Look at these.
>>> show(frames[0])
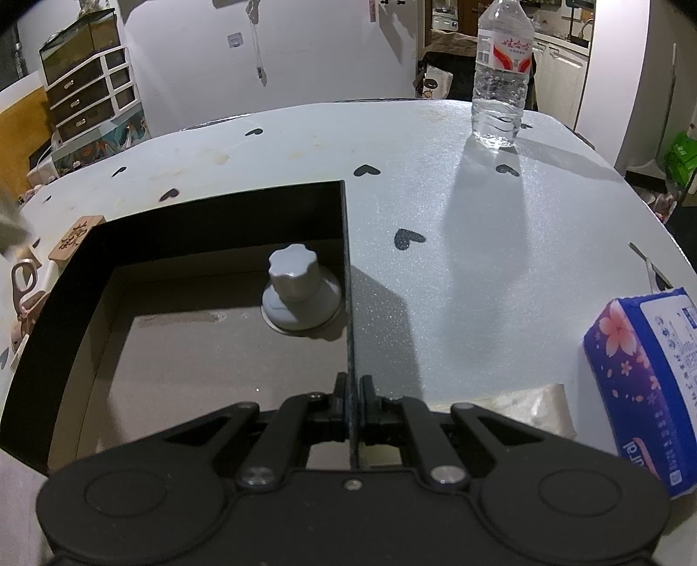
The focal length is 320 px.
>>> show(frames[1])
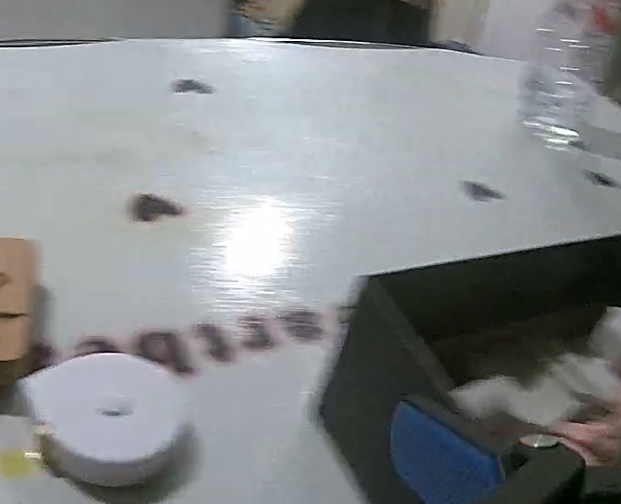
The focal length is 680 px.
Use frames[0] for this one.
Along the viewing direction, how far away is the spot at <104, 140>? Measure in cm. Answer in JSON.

{"estimate_cm": 78.4}

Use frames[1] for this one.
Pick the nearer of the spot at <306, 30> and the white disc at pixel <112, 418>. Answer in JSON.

{"estimate": "white disc at pixel <112, 418>"}

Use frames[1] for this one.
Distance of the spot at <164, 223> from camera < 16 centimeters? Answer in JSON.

{"estimate": false}

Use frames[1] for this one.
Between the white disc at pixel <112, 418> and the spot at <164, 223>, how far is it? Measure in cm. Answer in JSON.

{"estimate_cm": 14.7}

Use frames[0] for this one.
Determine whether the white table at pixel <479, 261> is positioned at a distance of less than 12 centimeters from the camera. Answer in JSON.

{"estimate": false}

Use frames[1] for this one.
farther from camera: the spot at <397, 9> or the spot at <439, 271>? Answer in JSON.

{"estimate": "spot at <397, 9>"}

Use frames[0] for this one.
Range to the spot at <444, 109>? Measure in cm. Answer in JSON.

{"estimate_cm": 43.8}

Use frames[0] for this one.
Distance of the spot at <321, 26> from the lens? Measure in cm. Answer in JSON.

{"estimate_cm": 82.7}

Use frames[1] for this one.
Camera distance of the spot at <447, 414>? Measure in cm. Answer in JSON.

{"estimate_cm": 12.8}

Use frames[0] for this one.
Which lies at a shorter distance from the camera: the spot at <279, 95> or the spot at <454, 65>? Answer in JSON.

{"estimate": "spot at <454, 65>"}

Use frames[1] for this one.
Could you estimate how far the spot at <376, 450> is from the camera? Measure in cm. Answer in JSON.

{"estimate_cm": 23.1}

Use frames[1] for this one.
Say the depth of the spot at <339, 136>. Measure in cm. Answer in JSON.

{"estimate_cm": 48.3}

